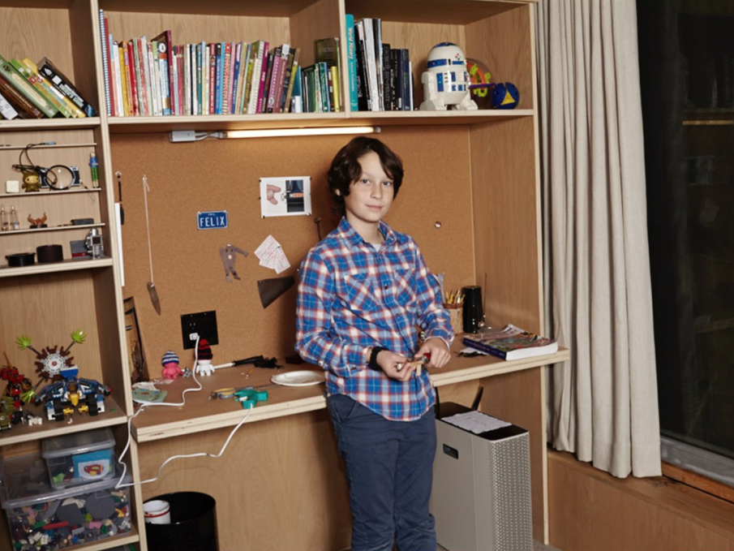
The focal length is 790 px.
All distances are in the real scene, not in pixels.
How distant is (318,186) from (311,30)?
0.51 metres

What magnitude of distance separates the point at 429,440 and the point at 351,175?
76cm

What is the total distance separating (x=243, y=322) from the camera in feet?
8.49

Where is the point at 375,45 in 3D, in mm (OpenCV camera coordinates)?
(27, -695, 2393)

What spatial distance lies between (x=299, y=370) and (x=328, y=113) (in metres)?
0.79

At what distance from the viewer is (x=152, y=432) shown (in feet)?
6.53

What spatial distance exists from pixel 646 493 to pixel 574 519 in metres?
0.33

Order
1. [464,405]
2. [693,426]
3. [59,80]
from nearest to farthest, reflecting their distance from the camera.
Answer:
[59,80] < [693,426] < [464,405]

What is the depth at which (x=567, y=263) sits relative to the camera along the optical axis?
104 inches

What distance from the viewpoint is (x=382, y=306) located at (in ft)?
7.08

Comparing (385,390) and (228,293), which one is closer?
(385,390)

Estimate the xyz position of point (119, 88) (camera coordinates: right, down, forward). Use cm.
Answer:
(-66, -50, 211)

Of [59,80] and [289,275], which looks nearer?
[59,80]

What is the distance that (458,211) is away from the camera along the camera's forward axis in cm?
293

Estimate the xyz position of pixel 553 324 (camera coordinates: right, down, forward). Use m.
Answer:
(0.64, 0.17, 2.72)

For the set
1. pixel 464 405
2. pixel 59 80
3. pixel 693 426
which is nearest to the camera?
pixel 59 80

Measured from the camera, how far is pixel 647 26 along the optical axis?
7.99ft

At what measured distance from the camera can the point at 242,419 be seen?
82.7 inches

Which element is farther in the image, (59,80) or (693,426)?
(693,426)

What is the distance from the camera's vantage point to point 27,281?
2247 mm

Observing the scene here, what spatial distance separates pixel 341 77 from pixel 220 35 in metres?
0.44

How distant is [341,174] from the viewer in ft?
7.19

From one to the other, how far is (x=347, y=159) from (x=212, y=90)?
44cm
